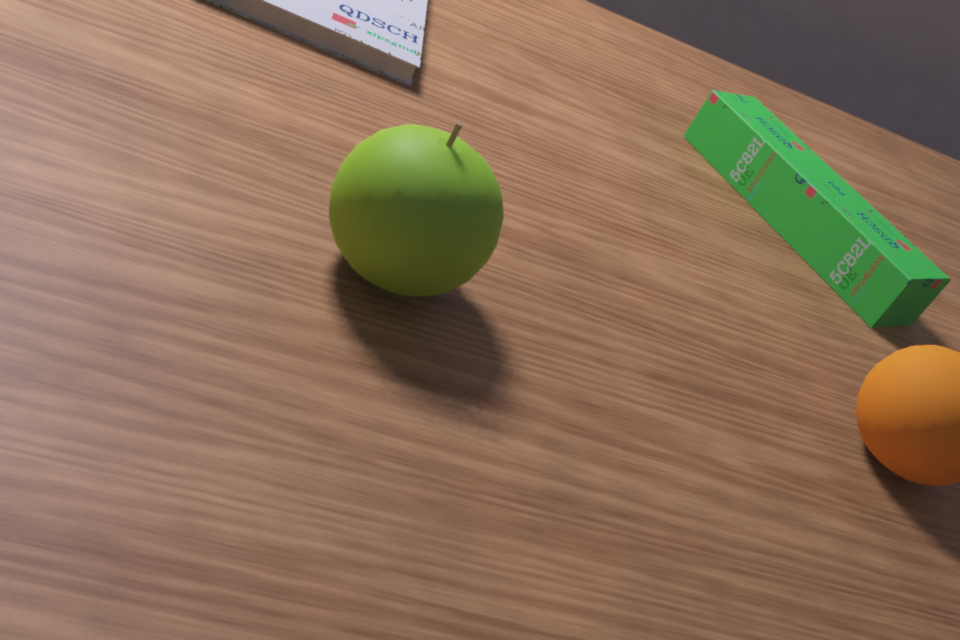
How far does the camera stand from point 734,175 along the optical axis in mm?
689

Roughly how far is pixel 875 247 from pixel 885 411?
160 millimetres

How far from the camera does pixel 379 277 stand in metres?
0.420

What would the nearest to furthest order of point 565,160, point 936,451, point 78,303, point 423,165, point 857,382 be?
point 78,303 → point 423,165 → point 936,451 → point 857,382 → point 565,160

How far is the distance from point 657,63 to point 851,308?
27.3 cm

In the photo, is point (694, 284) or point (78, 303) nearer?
point (78, 303)

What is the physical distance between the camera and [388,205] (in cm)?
40.3

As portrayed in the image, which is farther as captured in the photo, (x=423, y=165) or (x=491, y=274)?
(x=491, y=274)

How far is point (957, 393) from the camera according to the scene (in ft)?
1.548

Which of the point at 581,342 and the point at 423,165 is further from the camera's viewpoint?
the point at 581,342

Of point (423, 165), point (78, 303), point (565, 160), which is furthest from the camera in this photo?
point (565, 160)

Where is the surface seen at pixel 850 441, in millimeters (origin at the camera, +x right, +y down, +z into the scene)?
(174, 57, 513)

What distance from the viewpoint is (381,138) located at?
1.371 feet

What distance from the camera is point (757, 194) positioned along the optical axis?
0.676m

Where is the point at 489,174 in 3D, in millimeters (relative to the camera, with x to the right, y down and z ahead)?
(4, -57, 426)

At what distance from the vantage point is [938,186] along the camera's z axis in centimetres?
88.6

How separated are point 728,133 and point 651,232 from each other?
5.47 inches

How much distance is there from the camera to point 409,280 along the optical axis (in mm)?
417

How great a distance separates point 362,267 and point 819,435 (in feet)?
0.757

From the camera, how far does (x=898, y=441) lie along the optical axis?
481 millimetres

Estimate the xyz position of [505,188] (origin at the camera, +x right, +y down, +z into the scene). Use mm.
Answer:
(13, -67, 556)

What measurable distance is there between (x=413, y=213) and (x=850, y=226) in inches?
12.85

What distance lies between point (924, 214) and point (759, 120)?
0.664ft
